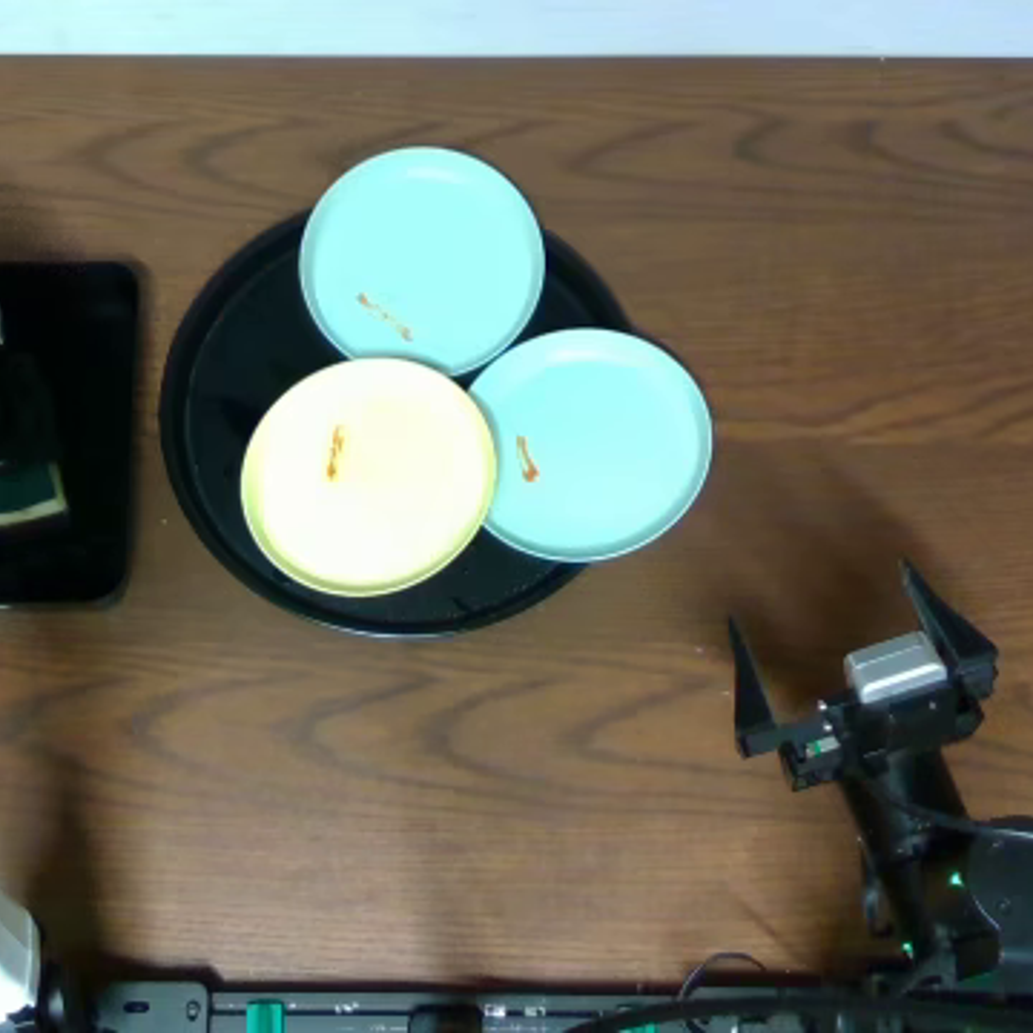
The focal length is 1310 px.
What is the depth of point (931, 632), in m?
0.739
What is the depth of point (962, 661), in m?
0.691
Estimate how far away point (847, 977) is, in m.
0.730
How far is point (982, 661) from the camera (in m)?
0.684
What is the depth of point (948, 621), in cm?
70.3
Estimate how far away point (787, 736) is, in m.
0.696
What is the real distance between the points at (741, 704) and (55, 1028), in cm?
40.7
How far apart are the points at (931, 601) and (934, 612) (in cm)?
0.8
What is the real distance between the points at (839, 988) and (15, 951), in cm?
43.9
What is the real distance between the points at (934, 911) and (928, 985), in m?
0.040
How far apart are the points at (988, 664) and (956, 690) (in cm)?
3.4
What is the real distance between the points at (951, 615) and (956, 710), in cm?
5.2
